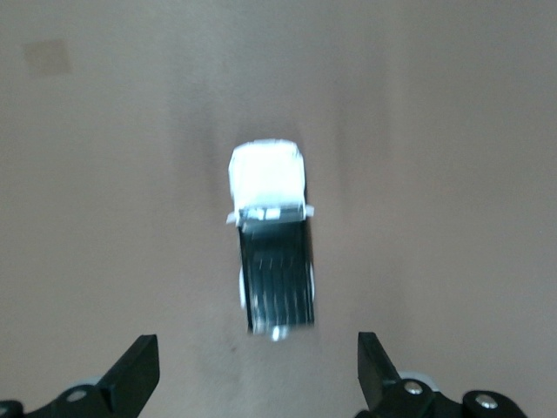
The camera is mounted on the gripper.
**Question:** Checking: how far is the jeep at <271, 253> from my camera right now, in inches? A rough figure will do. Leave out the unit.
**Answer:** 9

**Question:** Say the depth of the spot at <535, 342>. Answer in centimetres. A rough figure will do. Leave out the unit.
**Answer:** 28

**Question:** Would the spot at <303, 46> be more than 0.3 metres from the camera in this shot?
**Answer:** no

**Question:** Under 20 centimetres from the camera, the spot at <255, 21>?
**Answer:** no

